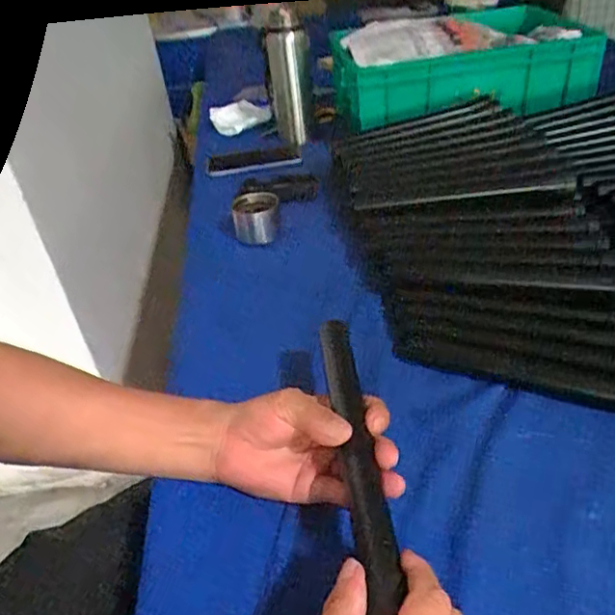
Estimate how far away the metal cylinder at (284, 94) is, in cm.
92.6
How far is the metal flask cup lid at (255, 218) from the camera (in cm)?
73.5
